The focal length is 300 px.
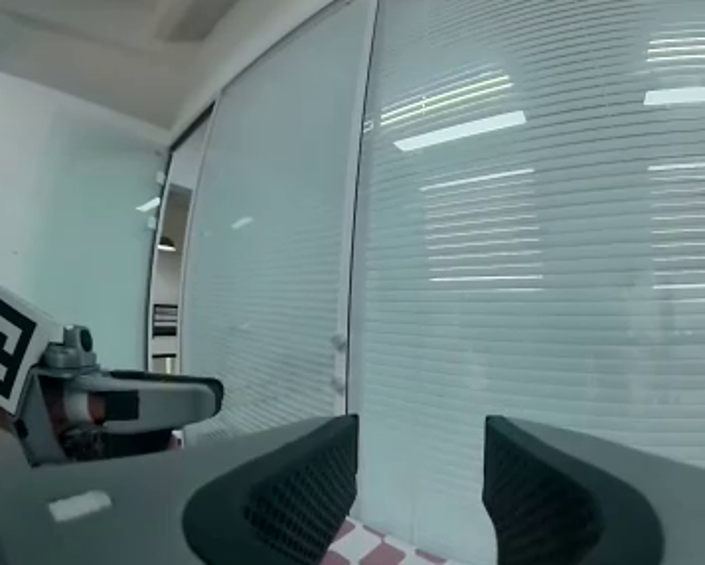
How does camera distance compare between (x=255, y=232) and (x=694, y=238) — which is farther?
(x=255, y=232)

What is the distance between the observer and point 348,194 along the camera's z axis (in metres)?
0.718

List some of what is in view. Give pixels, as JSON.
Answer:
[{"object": "glass wall", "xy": [686, 332]}]

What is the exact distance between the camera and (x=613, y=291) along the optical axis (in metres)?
0.344

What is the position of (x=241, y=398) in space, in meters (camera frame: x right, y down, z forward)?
(-0.389, 0.390, 1.006)

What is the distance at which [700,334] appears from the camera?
244 mm

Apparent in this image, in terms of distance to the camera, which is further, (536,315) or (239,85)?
(239,85)

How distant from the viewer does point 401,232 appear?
0.624 meters

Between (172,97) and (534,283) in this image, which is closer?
(534,283)

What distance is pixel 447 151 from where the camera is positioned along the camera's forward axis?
56.8 centimetres

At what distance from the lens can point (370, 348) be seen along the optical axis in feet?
2.138

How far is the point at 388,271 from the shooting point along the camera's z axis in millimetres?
639

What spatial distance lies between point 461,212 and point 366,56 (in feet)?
1.928

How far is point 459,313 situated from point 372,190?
355 millimetres

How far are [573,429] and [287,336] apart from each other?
715 mm

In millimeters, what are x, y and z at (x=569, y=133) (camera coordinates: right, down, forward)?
(369, -269, 401)

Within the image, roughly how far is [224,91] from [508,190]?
1.738 meters

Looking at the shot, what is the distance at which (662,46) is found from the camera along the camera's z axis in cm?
26.8
